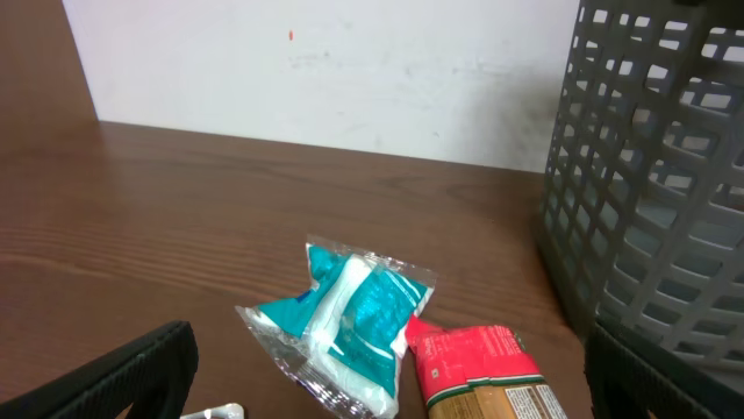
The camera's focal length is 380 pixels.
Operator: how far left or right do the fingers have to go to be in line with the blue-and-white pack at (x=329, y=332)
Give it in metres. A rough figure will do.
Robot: left 0.03m
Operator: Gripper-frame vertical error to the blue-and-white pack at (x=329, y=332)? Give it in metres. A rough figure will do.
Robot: down 0.10m
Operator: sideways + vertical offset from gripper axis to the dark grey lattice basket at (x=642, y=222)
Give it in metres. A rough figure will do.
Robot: right 0.16m, down 0.03m
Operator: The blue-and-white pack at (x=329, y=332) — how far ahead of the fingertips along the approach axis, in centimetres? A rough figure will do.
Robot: ~10cm
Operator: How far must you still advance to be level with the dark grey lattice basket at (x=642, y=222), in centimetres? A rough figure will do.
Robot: ~13cm
